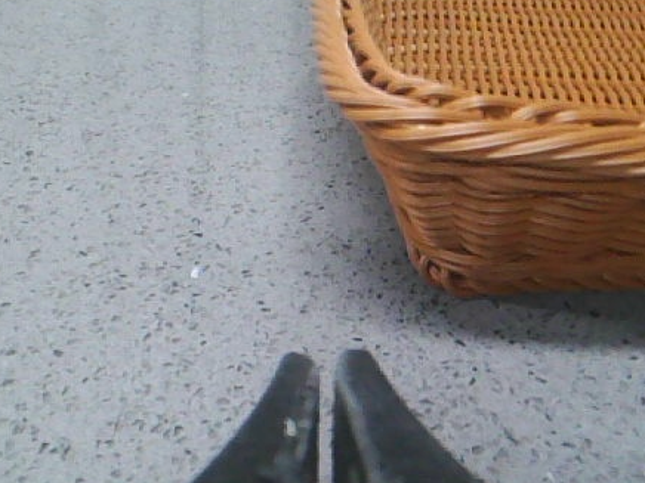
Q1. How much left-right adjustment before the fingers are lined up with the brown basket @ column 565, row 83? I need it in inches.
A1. right 4.2 in

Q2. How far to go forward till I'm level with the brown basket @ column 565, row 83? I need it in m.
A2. roughly 0.217 m

